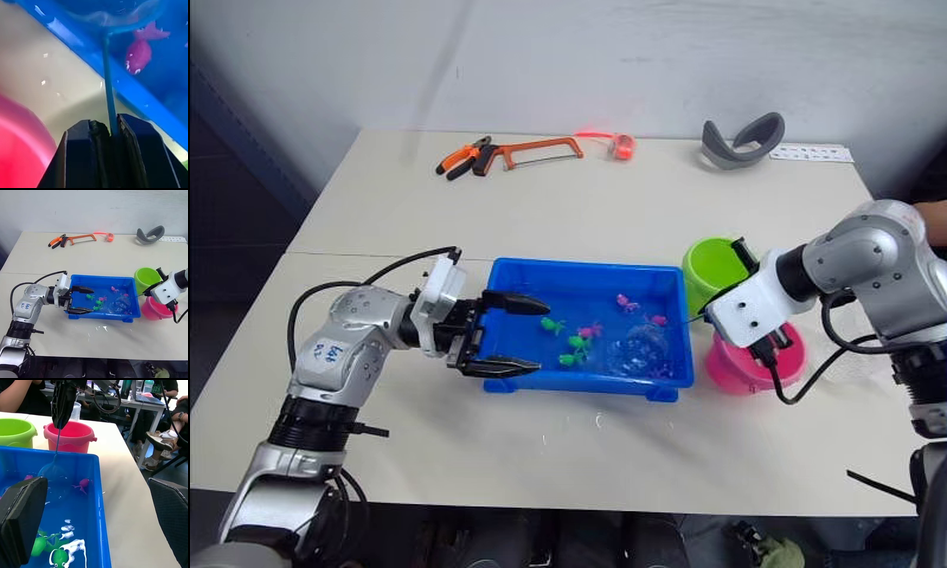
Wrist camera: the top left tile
At what distance from the camera does the surface at [1, 28] appear?
A. 14.6 in
B. 4.0 in
C. 7.6 in
D. 2.1 in
C.
When you look at this picture and think about how far things are from the camera, which would you say is nearer, the surface at [134, 17] or the surface at [154, 146]?
A. the surface at [154, 146]
B. the surface at [134, 17]
A.
Not the pixel distance, the real one: how far is the surface at [108, 153] from the surface at [154, 146]?
A. 1.0 in
B. 0.5 in
B.
What depth would a depth sensor at the camera report for the surface at [82, 184]?
A. 1.2 in
B. 2.4 in
C. 0.3 in
D. 0.6 in
B.
Work out how far the surface at [68, 133] is from the surface at [1, 28].
A. 5.4 in
B. 8.0 in
A.
What distance is the surface at [108, 153] from the camera at?
A. 8.1 in
B. 2.9 in
C. 4.9 in
B.
what is distance of the surface at [177, 163] to the camera
A. 2.7 in
B. 4.6 in
A.
